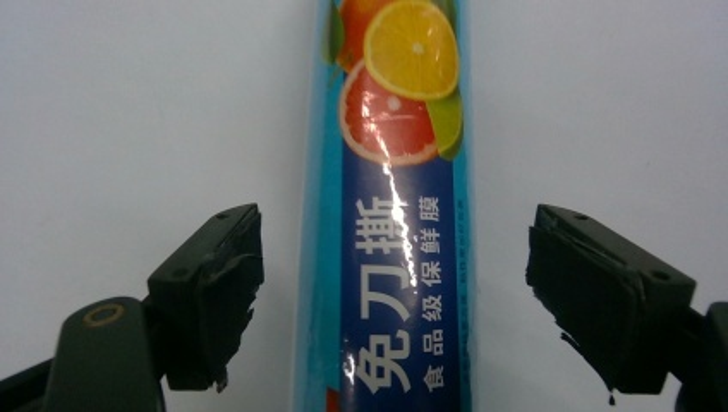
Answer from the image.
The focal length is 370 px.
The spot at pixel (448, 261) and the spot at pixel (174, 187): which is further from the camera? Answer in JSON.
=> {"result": "spot at pixel (174, 187)"}
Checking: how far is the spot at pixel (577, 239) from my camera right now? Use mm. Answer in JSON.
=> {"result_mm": 78}
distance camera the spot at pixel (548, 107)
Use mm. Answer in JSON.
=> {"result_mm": 169}
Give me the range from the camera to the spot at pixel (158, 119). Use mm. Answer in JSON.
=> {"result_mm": 168}
